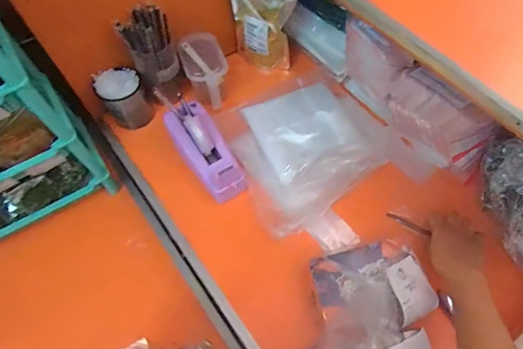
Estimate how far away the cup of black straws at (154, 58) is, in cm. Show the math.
Endpoints: (130, 12), (177, 99)
Physical size ≈ 19.9 cm
Size in pixels = sqrt((177 - 130)^2 + (99 - 12)^2) = 99 px
Focal length ≈ 340 px
Distance from the camera = focal length * physical size / size in pixels = 340 * 19.9 / 99 = 68.3 cm
